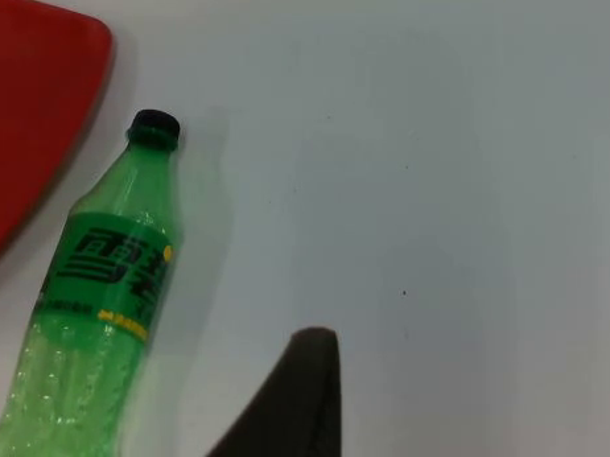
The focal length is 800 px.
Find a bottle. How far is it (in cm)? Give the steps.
Location: (87, 337)
Opposite edges: (47, 275), (154, 314)
Span in the image = √((154 - 47)² + (314 - 275)²) = 114 px
True span ≈ 5.9 cm
Depth = focal length · true span / span in the image = 800 · 5.9 / 114 = 41.4 cm
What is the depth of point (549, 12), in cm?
60.3
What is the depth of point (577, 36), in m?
0.591
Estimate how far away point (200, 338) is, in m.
0.472
